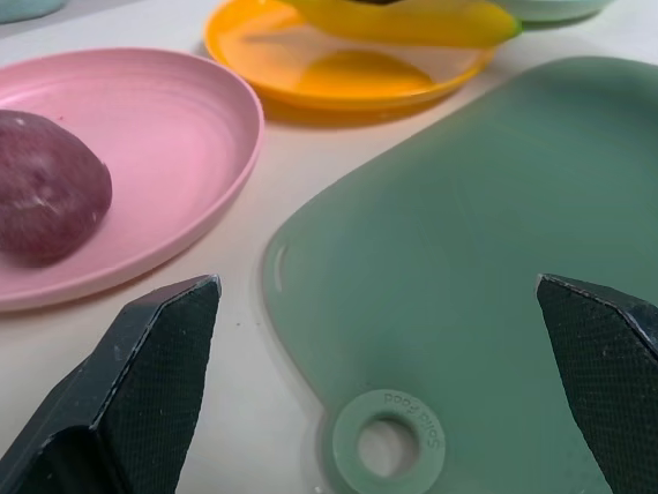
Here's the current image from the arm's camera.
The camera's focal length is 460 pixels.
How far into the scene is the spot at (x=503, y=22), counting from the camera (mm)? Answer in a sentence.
The spot at (x=503, y=22) is at a depth of 304 mm.
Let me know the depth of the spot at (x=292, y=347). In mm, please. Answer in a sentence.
Along the camera's viewing axis, the spot at (x=292, y=347) is 170 mm out.
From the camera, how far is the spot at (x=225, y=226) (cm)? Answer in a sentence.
The distance from the camera to the spot at (x=225, y=226) is 21.6 cm.
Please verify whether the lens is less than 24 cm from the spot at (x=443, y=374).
Yes
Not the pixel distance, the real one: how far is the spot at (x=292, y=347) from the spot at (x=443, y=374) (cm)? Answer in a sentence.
The spot at (x=292, y=347) and the spot at (x=443, y=374) are 5.5 cm apart.
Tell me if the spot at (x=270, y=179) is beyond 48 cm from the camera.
No
